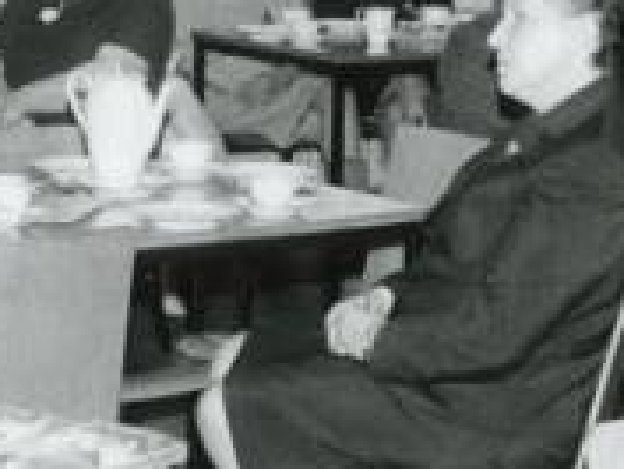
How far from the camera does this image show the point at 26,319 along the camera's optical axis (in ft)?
11.4

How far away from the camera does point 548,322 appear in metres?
3.65

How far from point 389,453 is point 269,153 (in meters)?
3.36

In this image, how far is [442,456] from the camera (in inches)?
143

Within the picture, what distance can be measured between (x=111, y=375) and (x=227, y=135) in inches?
140

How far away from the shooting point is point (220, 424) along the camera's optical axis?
150 inches

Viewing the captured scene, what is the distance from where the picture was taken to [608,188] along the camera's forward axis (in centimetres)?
364

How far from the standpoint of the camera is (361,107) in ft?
24.3

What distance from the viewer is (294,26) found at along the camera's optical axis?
23.5ft

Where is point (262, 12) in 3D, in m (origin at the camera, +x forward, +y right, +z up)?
(7.52, -0.15, 0.69)

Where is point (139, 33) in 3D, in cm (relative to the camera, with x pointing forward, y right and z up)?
(575, -41, 48)

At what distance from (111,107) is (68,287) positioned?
0.85m

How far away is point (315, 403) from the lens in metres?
3.70

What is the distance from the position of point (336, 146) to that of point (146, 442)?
13.9 feet

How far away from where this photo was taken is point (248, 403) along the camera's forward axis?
12.2ft

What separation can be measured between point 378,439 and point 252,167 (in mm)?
1008

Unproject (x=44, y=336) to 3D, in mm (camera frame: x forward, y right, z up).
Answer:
(3501, -389, -149)
